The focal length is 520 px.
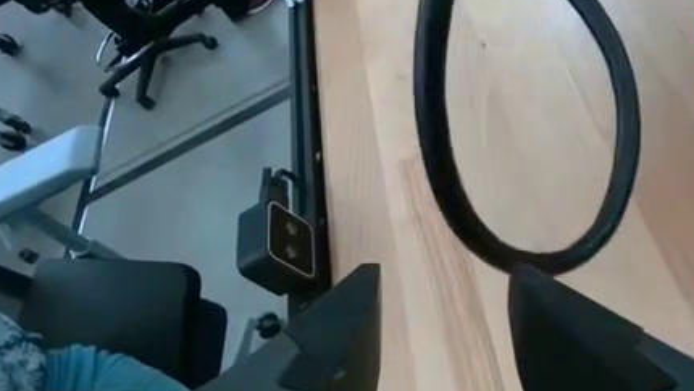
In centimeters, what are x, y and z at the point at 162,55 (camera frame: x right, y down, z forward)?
(-77.6, -59.2, 230.8)

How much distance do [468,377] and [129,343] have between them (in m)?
0.70

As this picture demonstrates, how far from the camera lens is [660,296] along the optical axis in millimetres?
236

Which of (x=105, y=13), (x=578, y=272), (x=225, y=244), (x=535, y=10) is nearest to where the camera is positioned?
(x=578, y=272)

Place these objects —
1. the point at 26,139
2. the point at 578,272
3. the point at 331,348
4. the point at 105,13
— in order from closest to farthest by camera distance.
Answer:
1. the point at 331,348
2. the point at 578,272
3. the point at 105,13
4. the point at 26,139

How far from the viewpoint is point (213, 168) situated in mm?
1733

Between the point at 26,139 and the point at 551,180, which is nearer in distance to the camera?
the point at 551,180

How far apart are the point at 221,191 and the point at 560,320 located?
1.63 metres

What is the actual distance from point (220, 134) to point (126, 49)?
44.74 inches

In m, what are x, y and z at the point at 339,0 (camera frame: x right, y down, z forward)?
(-0.006, -0.187, 0.509)

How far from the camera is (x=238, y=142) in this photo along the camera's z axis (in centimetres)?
173.5

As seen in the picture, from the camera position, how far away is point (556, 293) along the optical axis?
89mm

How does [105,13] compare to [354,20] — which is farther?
[105,13]

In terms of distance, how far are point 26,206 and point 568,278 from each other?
0.79 metres

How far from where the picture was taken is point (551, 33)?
13.80 inches

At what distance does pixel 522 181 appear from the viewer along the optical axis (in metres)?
0.31

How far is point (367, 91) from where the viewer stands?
16.63 inches

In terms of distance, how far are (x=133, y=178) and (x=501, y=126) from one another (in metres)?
1.85

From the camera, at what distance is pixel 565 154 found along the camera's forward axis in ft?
0.99

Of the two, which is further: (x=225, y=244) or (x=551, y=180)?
(x=225, y=244)

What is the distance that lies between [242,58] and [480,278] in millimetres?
1806

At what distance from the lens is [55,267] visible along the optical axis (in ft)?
3.11

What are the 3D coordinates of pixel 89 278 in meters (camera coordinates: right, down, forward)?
(-0.428, 0.140, 0.913)
